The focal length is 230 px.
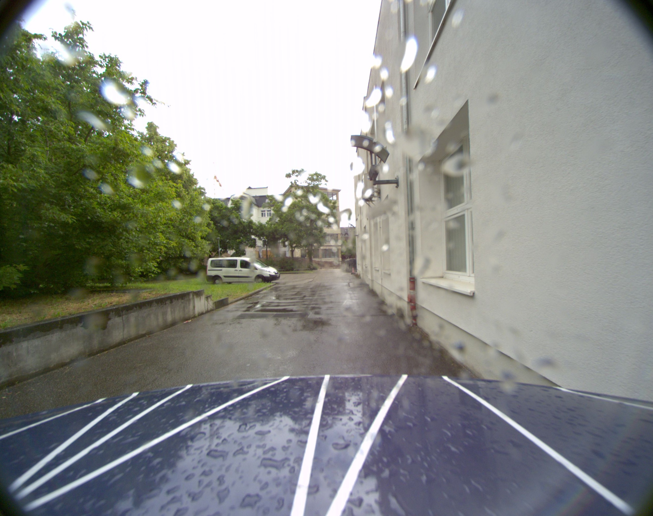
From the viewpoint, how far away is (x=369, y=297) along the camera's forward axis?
9.33m

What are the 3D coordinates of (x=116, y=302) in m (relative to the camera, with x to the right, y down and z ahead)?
(-5.41, 1.07, 5.86)

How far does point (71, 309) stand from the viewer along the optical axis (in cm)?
511

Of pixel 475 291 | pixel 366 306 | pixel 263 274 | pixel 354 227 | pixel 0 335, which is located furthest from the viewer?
pixel 354 227

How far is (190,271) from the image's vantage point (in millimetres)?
29003

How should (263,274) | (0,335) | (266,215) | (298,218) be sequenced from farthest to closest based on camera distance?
1. (266,215)
2. (298,218)
3. (263,274)
4. (0,335)

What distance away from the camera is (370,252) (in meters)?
10.3

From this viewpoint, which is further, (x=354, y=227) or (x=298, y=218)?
(x=298, y=218)

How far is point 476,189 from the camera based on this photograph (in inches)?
97.1

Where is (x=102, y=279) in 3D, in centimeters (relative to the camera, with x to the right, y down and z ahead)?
(-753, 62, 766)

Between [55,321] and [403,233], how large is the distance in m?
6.61

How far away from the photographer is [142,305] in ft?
17.2

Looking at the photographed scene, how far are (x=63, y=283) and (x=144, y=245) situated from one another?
2.44 m

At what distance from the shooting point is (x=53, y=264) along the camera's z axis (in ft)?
20.8

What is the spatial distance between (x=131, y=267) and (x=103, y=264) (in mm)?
1322

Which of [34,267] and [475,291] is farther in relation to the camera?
[34,267]

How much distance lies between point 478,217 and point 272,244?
105 feet

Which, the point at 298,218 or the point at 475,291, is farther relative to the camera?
the point at 298,218

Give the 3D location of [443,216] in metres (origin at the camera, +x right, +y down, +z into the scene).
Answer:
(2.15, -0.82, 4.28)

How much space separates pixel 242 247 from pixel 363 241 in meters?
21.1

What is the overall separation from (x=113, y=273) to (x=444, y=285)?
33.2 feet

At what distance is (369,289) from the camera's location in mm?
10714

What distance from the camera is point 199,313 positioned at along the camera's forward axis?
6810 millimetres
